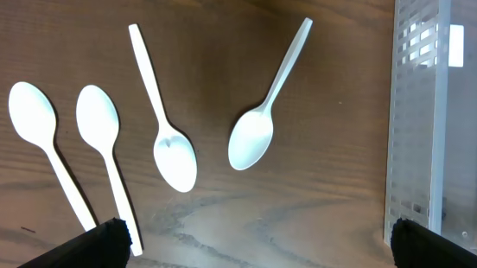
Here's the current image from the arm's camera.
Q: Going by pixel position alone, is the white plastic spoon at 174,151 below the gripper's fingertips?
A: no
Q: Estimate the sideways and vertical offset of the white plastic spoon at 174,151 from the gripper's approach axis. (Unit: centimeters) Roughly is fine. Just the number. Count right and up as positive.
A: -8, -6
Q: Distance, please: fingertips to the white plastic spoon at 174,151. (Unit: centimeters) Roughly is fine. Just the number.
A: 20
